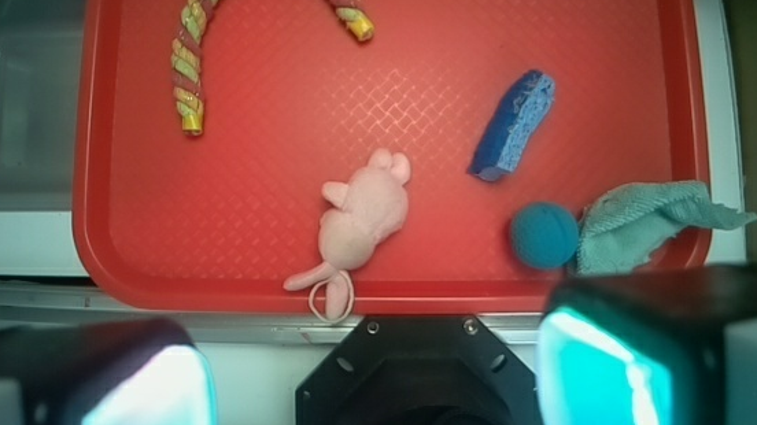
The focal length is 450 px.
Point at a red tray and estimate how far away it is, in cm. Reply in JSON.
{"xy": [169, 263], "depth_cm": 28.4}
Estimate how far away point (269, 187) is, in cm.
29.1
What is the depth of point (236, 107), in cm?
29.5
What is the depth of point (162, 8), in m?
0.300
